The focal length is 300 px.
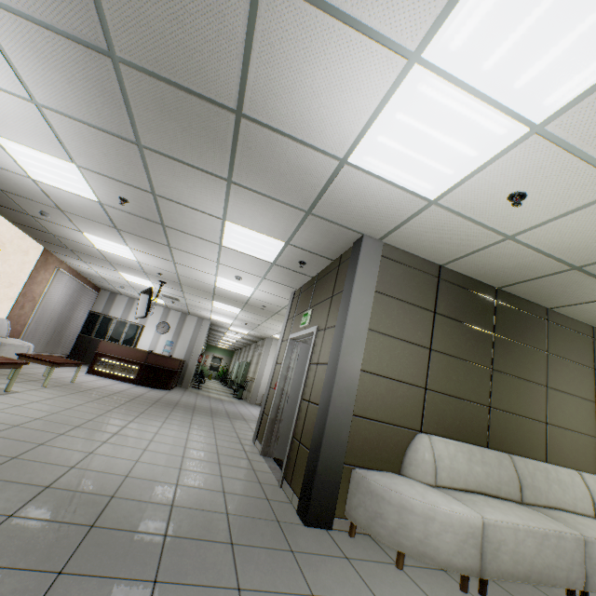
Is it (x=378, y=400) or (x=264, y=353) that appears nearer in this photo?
(x=378, y=400)

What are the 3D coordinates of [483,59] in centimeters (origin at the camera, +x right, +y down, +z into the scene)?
(109, -140, 175)

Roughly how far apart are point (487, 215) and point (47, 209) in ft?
24.0

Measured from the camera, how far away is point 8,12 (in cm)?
218

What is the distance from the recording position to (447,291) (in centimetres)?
409

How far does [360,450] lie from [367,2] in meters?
3.69

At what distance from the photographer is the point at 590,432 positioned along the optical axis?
4.32 metres

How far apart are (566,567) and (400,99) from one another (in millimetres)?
4253

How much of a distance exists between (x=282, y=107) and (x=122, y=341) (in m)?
13.3

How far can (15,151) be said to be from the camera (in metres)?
4.00

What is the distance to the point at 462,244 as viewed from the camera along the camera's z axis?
354 cm

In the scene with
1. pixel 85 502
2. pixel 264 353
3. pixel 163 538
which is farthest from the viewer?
pixel 264 353

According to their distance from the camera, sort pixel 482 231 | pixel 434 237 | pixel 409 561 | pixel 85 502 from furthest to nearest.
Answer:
pixel 434 237 > pixel 482 231 > pixel 409 561 > pixel 85 502

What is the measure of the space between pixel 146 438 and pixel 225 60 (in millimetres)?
4799

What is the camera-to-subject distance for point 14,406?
436 centimetres

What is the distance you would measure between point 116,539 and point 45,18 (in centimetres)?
371

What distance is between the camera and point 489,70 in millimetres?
1792

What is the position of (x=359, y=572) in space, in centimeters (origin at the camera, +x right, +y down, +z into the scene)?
(49, 217, 236)

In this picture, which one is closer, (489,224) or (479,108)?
(479,108)

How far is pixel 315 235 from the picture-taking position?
4.18 m

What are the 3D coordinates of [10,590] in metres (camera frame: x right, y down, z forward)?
(-1.39, 1.41, 1.44)

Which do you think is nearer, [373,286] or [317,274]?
[373,286]

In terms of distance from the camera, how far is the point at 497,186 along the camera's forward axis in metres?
2.60
